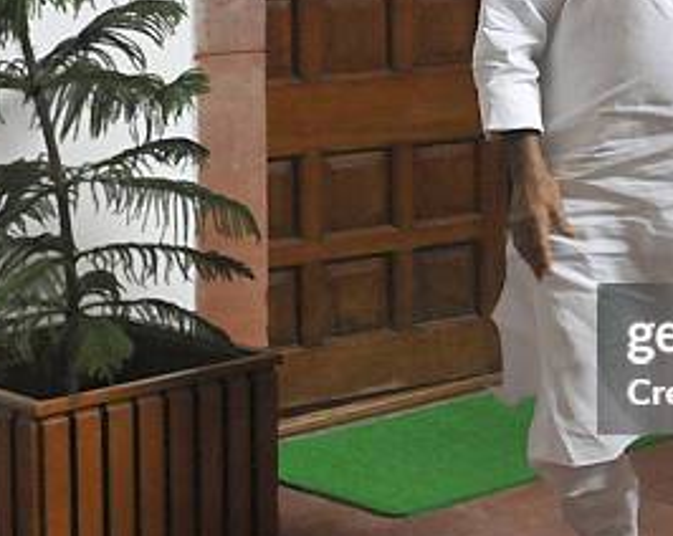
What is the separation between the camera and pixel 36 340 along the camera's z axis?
13.8 ft

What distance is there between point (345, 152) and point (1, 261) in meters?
1.42

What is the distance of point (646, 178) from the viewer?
358 centimetres

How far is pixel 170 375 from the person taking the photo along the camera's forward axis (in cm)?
409

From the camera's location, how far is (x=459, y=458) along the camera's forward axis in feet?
16.8

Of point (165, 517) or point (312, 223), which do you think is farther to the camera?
point (312, 223)

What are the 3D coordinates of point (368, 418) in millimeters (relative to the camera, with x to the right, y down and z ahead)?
(77, 362, 5435)

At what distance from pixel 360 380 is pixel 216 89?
3.44 feet

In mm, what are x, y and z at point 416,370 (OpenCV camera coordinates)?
(201, 258, 5670)

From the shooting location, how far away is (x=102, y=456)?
397cm

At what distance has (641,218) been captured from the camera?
11.8 feet

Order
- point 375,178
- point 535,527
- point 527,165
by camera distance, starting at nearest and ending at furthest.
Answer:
point 527,165, point 535,527, point 375,178

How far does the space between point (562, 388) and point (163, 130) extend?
1369mm

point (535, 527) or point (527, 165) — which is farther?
point (535, 527)

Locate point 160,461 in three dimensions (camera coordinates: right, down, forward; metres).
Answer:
(-0.31, 0.35, 4.07)

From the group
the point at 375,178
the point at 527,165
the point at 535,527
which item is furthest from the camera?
the point at 375,178

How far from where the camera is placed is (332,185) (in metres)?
5.43

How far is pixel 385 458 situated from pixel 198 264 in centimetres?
111

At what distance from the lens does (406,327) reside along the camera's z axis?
5.65 metres

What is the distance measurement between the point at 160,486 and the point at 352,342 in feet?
4.91

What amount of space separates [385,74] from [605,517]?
188 cm

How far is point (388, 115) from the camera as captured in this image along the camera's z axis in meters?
5.50
